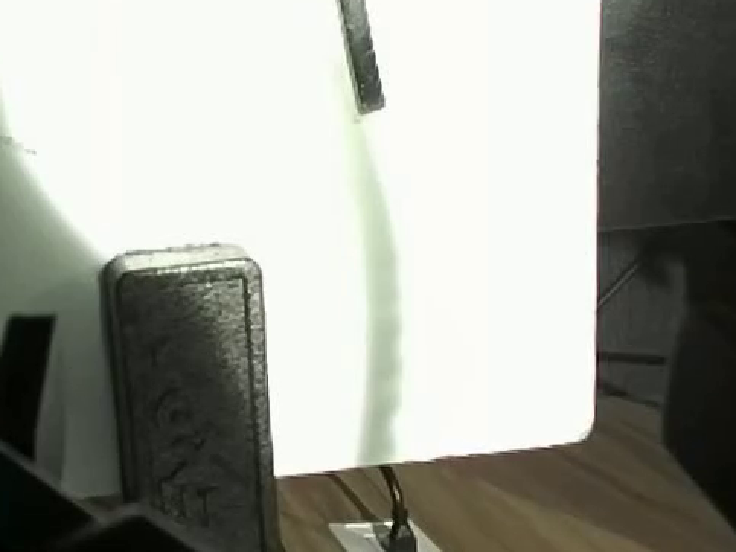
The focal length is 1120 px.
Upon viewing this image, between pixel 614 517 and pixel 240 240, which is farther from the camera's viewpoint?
pixel 614 517

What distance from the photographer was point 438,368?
43.0 centimetres

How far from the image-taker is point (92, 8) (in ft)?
1.19

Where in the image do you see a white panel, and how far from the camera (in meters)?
(491, 221), 0.423 meters

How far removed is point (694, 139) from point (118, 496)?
0.960 ft

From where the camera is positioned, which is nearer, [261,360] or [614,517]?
[261,360]

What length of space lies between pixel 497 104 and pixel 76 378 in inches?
7.08

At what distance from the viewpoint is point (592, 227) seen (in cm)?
43.6

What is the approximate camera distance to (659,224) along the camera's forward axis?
51.6 cm

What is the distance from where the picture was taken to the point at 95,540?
91 millimetres

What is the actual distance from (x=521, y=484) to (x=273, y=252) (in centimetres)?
93.1

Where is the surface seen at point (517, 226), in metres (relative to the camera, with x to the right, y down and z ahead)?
(0.053, -0.018, 0.426)

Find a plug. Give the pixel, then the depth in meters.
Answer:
(400,548), 1.035 meters

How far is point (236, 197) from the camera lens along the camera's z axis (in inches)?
15.39

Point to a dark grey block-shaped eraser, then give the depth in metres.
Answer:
(189, 388), 0.386 metres

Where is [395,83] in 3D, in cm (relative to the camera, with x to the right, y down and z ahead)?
(0.9, -6.8, 40.1)

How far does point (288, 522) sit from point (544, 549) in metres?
0.24

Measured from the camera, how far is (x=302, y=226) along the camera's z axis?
15.78 inches

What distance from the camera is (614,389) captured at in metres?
1.65
